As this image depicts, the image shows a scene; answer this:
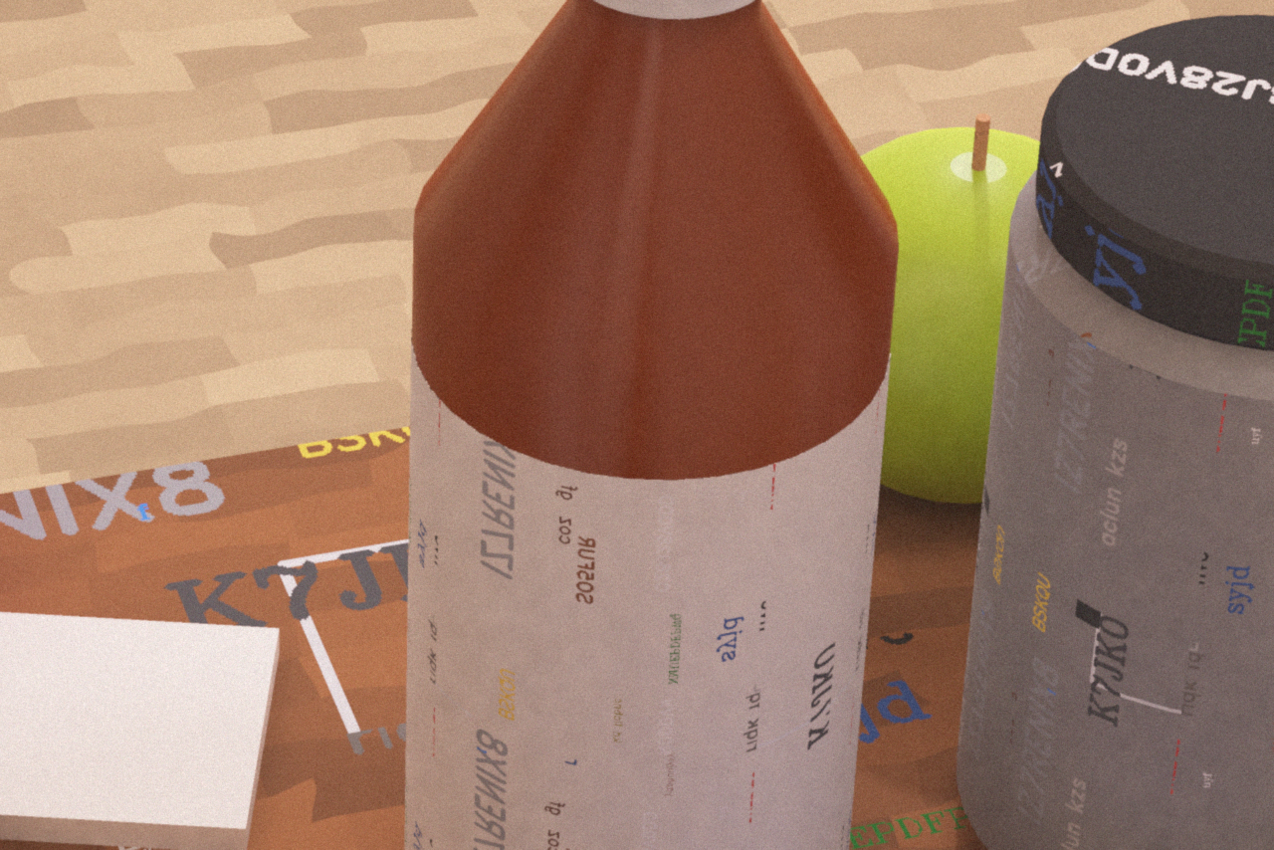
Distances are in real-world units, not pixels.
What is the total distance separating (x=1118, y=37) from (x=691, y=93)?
6.293 feet

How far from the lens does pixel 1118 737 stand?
0.75 metres

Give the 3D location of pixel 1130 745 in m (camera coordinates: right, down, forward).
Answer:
(0.075, 0.049, 0.747)

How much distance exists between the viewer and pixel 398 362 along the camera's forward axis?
90.72 inches

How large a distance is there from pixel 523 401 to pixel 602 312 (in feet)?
0.06

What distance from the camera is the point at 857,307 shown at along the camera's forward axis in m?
0.68

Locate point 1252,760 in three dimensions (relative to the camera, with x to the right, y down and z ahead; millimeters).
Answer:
(93, 51, 743)

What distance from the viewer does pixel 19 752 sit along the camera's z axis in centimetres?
79.4

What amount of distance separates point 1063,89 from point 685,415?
0.307ft

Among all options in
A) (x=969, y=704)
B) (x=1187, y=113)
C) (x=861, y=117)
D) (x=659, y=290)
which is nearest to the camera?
(x=659, y=290)

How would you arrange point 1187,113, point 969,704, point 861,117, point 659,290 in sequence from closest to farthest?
point 659,290, point 1187,113, point 969,704, point 861,117

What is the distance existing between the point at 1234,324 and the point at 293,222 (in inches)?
67.53

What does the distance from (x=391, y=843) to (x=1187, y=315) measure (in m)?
0.17

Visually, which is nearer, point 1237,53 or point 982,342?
point 1237,53

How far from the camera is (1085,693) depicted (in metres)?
0.75

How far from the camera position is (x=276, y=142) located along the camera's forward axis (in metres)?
2.45

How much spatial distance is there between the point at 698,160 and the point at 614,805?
105 millimetres

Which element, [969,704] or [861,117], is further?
[861,117]

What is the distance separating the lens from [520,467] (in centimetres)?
68.6

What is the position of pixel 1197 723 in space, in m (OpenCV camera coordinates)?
(0.085, 0.045, 0.740)

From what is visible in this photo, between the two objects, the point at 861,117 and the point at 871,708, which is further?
the point at 861,117

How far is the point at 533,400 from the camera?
0.68 meters

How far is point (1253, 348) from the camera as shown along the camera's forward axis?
70.5 centimetres
